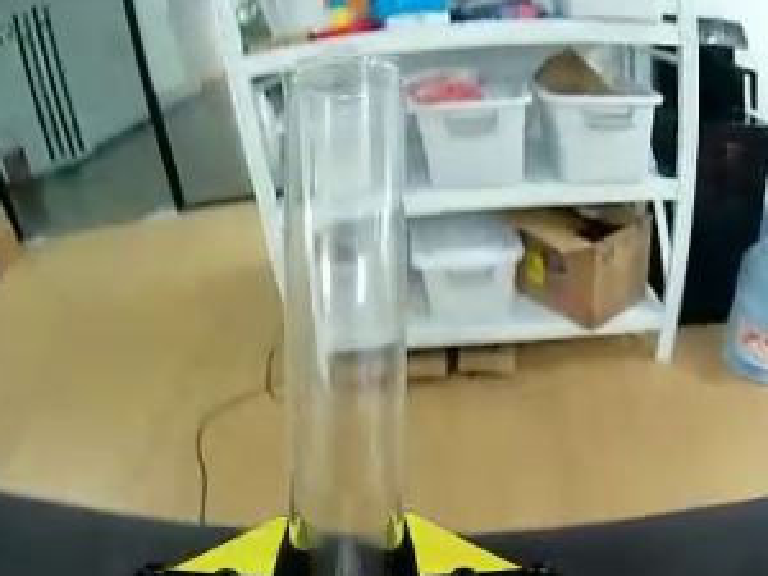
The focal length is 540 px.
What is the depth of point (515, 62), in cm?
149.1
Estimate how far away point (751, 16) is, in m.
1.275
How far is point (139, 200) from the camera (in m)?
3.430
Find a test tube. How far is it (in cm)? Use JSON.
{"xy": [344, 139], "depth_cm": 8.8}
